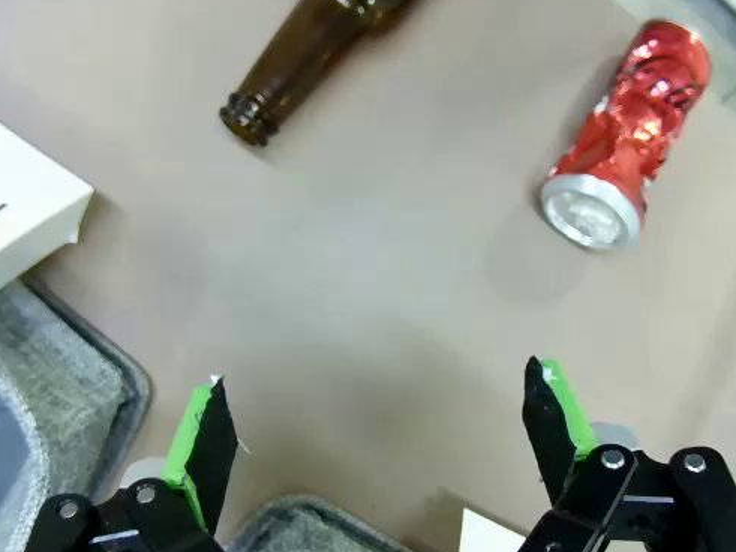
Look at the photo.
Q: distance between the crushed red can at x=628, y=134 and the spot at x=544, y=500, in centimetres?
Around 18.6 cm, point to point.
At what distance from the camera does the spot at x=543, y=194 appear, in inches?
It's 10.1 in away.
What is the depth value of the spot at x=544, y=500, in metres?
Close to 0.253 m.
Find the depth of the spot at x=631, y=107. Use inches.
Approximately 9.4 in.
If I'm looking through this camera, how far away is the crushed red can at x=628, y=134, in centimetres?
The camera is 23.5 cm from the crushed red can at x=628, y=134.
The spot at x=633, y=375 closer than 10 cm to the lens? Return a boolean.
false
